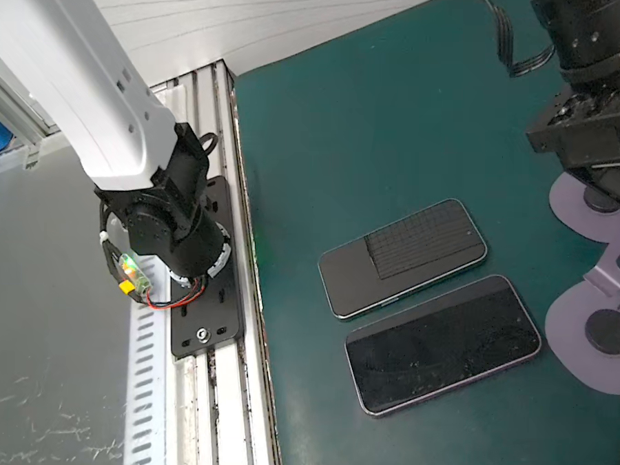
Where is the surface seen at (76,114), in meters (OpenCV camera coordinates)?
(-0.151, -0.072, 0.311)

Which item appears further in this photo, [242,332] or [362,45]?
[362,45]

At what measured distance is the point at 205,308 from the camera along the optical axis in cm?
45.2

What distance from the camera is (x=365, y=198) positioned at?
18.96 inches

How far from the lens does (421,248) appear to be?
16.76 inches

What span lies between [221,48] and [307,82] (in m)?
0.155

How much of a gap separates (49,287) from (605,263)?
55.1cm

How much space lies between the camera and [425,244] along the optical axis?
16.81 inches

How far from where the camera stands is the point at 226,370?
420 mm

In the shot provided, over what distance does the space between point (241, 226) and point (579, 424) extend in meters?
0.352

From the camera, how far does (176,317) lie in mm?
457

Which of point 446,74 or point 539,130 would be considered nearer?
point 539,130

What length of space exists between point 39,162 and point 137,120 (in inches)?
17.35

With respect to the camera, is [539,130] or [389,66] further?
[389,66]

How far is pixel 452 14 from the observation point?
1.984 feet

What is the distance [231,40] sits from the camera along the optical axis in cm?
67.3

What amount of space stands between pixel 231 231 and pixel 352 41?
0.310m

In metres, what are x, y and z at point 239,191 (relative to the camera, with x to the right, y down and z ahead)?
(-0.079, -0.044, 0.541)

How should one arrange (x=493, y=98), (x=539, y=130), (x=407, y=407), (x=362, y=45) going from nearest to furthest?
(x=539, y=130) < (x=407, y=407) < (x=493, y=98) < (x=362, y=45)

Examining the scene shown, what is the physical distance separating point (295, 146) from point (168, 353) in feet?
0.851

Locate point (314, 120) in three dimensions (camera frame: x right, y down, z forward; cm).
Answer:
(0.8, -12.7, 56.9)

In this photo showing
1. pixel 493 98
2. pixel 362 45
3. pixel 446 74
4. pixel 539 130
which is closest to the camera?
pixel 539 130

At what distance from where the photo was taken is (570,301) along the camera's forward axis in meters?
0.363
